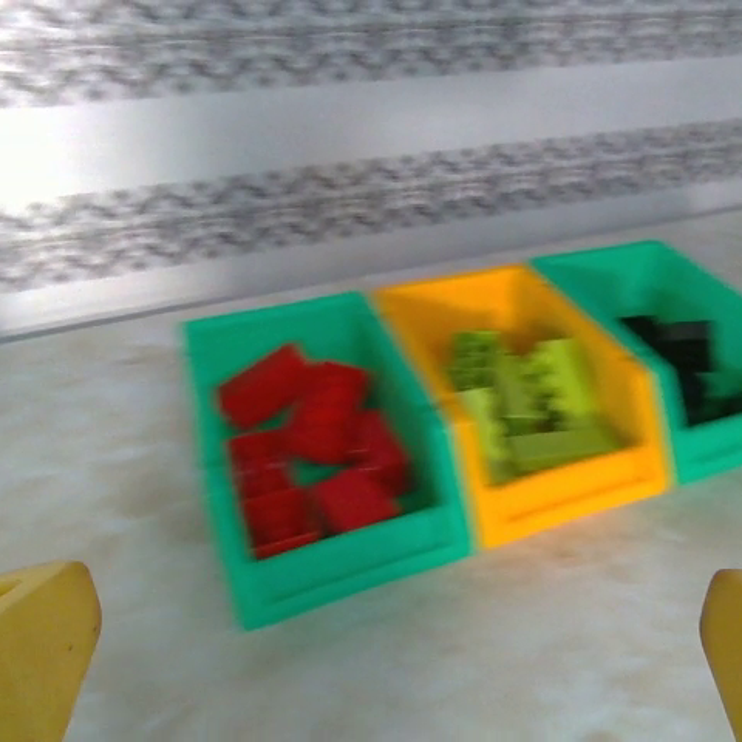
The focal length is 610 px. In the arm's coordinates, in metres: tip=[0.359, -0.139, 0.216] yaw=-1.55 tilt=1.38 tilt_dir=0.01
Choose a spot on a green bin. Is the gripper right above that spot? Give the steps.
Green bin: pixel (334, 328)
Going straight down, the gripper lands: below the picture
Gap right in the picture ≈ -0.036 m
Gap up in the picture ≈ 0.285 m
Picture right, in the arm's axes = (cos(yaw), sin(yaw)) = (cos(-1.55), sin(-1.55)) = (0.021, -1.000)
Picture up, in the arm's axes = (-sin(yaw), cos(yaw)) = (1.000, 0.021)
Move = gap right × picture right + gap up × picture up = -0.036 × (0.021, -1.000) + 0.285 × (1.000, 0.021) = (0.284, 0.042) m
New position = tip + move = (0.359, -0.139) + (0.284, 0.042) = (0.643, -0.097) m
Distance to move = √(0.284² + 0.042²) = 0.287 m
Lined up (within 0.02 m)? 0.287 ≥ 0.02, so no
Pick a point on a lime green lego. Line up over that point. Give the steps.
Lime green lego: pixel (478, 401)
Going straight down, the gripper lands: below the picture
Gap right in the picture ≈ 0.049 m
Gap up in the picture ≈ 0.207 m
Picture right, in the arm's axes = (cos(yaw), sin(yaw)) = (cos(-1.55), sin(-1.55)) = (0.021, -1.000)
Picture up, in the arm's axes = (-sin(yaw), cos(yaw)) = (1.000, 0.021)
Move = gap right × picture right + gap up × picture up = 0.049 × (0.021, -1.000) + 0.207 × (1.000, 0.021) = (0.208, -0.045) m
New position = tip + move = (0.359, -0.139) + (0.208, -0.045) = (0.567, -0.184) m
Distance to move = √(0.208² + (-0.045)²) = 0.213 m
Lined up already (within 0.02 m)? 0.213 ≥ 0.02, so no
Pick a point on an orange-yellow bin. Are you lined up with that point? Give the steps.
Orange-yellow bin: pixel (509, 300)
Going straight down, the gripper lands: below the picture
Gap right in the picture ≈ 0.086 m
Gap up in the picture ≈ 0.332 m
Picture right, in the arm's axes = (cos(yaw), sin(yaw)) = (cos(-1.55), sin(-1.55)) = (0.021, -1.000)
Picture up, in the arm's axes = (-sin(yaw), cos(yaw)) = (1.000, 0.021)
Move = gap right × picture right + gap up × picture up = 0.086 × (0.021, -1.000) + 0.332 × (1.000, 0.021) = (0.334, -0.079) m
New position = tip + move = (0.359, -0.139) + (0.334, -0.079) = (0.693, -0.218) m
Distance to move = √(0.334² + (-0.079)²) = 0.343 m
Lined up (within 0.02 m)? 0.343 ≥ 0.02, so no
